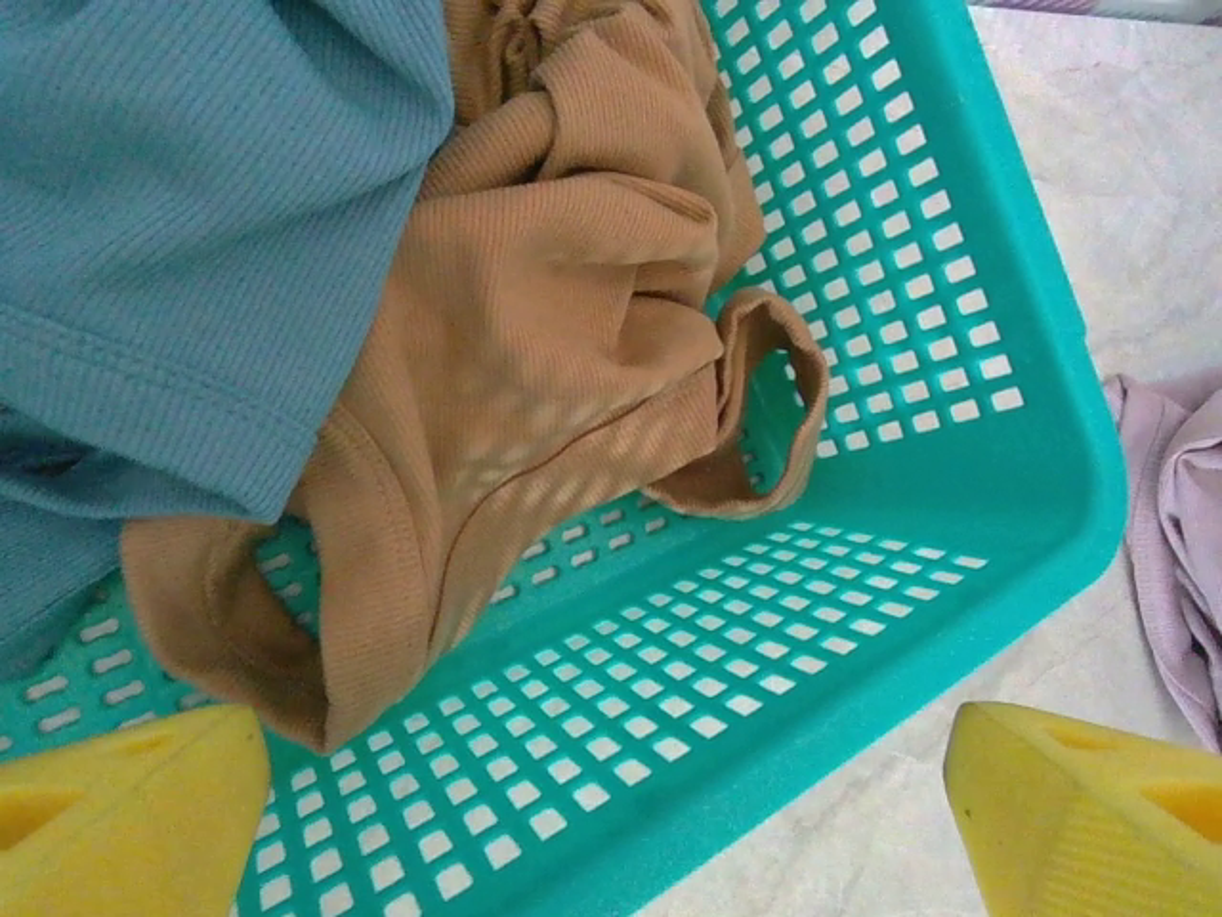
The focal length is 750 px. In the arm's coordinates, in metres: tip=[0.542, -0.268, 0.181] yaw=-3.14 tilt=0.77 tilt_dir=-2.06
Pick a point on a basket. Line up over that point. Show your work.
Basket: at (669, 673)
Where the gripper would land: (428, 682)
Offset right in the picture: about 0.061 m
Offset up in the picture: about 0.000 m
Picture right, in the arm's axes = (cos(yaw), sin(yaw)) = (cos(-3.14), sin(-3.14)) = (-1.000, -0.002)
Picture up, in the arm's axes = (-sin(yaw), cos(yaw)) = (0.002, -1.000)
Move = offset right * picture right + offset up * picture up = 0.061 * (-1.000, -0.002) + 0.000 * (0.002, -1.000) = (-0.061, 0.000) m
New position = tip + move = (0.542, -0.268) + (-0.061, 0.000) = (0.481, -0.268) m
Length of the move = sqrt((-0.061)^2 + 0.000^2) = 0.061 m
Lined up before moving (within 0.02 m)? 0.061 >= 0.02, so no
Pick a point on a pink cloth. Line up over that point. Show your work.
Pink cloth: at (1169, 421)
Where the gripper would land: (428, 682)
Offset right in the picture: about 0.376 m
Offset up in the picture: about 0.110 m
Picture right, in the arm's axes = (cos(yaw), sin(yaw)) = (cos(-3.14), sin(-3.14)) = (-1.000, -0.002)
Picture up, in the arm's axes = (-sin(yaw), cos(yaw)) = (0.002, -1.000)
Move = offset right * picture right + offset up * picture up = 0.376 * (-1.000, -0.002) + 0.110 * (0.002, -1.000) = (-0.376, -0.111) m
New position = tip + move = (0.542, -0.268) + (-0.376, -0.111) = (0.166, -0.379) m
Length of the move = sqrt((-0.376)^2 + (-0.111)^2) = 0.392 m
Lined up before moving (within 0.02 m)? 0.392 >= 0.02, so no
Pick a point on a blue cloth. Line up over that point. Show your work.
Blue cloth: at (214, 161)
Where the gripper would land: (428, 682)
Offset right in the picture: about -0.053 m
Offset up in the picture: about 0.087 m
Picture right, in the arm's axes = (cos(yaw), sin(yaw)) = (cos(-3.14), sin(-3.14)) = (-1.000, -0.002)
Picture up, in the arm's axes = (-sin(yaw), cos(yaw)) = (0.002, -1.000)
Move = offset right * picture right + offset up * picture up = -0.053 * (-1.000, -0.002) + 0.087 * (0.002, -1.000) = (0.053, -0.087) m
New position = tip + move = (0.542, -0.268) + (0.053, -0.087) = (0.595, -0.355) m
Length of the move = sqrt(0.053^2 + (-0.087)^2) = 0.102 m
Lined up before moving (within 0.02 m)? 0.102 >= 0.02, so no
